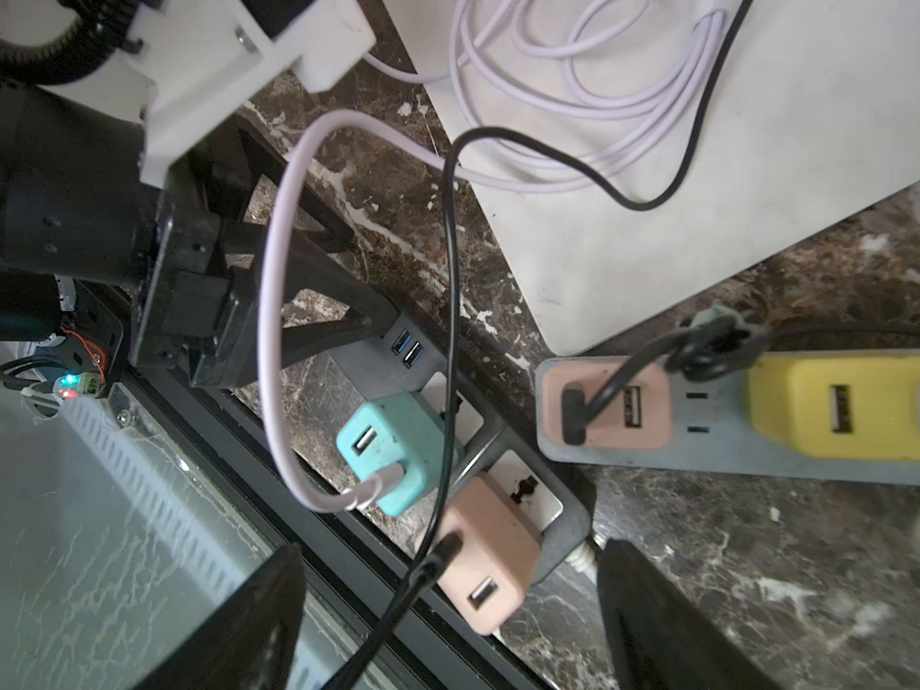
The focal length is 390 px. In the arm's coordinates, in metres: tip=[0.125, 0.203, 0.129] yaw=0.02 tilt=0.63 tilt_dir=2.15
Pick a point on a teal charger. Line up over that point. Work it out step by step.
Teal charger: at (396, 429)
Spot straight below the gripper: (525, 472)
Gap right in the image ≈ -0.046 m
Gap up in the image ≈ 0.021 m
Image right, in the arm's axes = (cos(yaw), sin(yaw)) = (cos(0.02), sin(0.02)) = (1.000, 0.020)
Image up, in the arm's axes = (-sin(yaw), cos(yaw)) = (-0.020, 1.000)
Move = gap right · image right + gap up · image up = -0.046 · (1.000, 0.020) + 0.021 · (-0.020, 1.000) = (-0.046, 0.020) m
New position = tip + move = (0.125, 0.203) + (-0.046, 0.020) = (0.079, 0.223) m
Distance to move = √((-0.046)² + 0.020²) = 0.050 m
Lined up before moving (within 0.02 m)? 0.050 ≥ 0.02, so no
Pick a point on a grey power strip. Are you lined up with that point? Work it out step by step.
Grey power strip: at (718, 444)
Spot straight below the gripper: (525, 472)
Gap right in the image ≈ 0.076 m
Gap up in the image ≈ 0.017 m
Image right, in the arm's axes = (cos(yaw), sin(yaw)) = (cos(0.02), sin(0.02)) = (1.000, 0.020)
Image up, in the arm's axes = (-sin(yaw), cos(yaw)) = (-0.020, 1.000)
Move = gap right · image right + gap up · image up = 0.076 · (1.000, 0.020) + 0.017 · (-0.020, 1.000) = (0.076, 0.019) m
New position = tip + move = (0.125, 0.203) + (0.076, 0.019) = (0.201, 0.222) m
Distance to move = √(0.076² + 0.019²) = 0.078 m
Lined up (within 0.02 m)? 0.078 ≥ 0.02, so no
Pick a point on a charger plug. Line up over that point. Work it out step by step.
Charger plug: at (484, 581)
Spot straight below the gripper: (525, 472)
Gap right in the image ≈ -0.009 m
Gap up in the image ≈ -0.030 m
Image right, in the arm's axes = (cos(yaw), sin(yaw)) = (cos(0.02), sin(0.02)) = (1.000, 0.020)
Image up, in the arm's axes = (-sin(yaw), cos(yaw)) = (-0.020, 1.000)
Move = gap right · image right + gap up · image up = -0.009 · (1.000, 0.020) + (-0.030) · (-0.020, 1.000) = (-0.008, -0.030) m
New position = tip + move = (0.125, 0.203) + (-0.008, -0.030) = (0.117, 0.173) m
Distance to move = √((-0.008)² + (-0.030)²) = 0.031 m
Lined up before moving (within 0.02 m)? 0.031 ≥ 0.02, so no
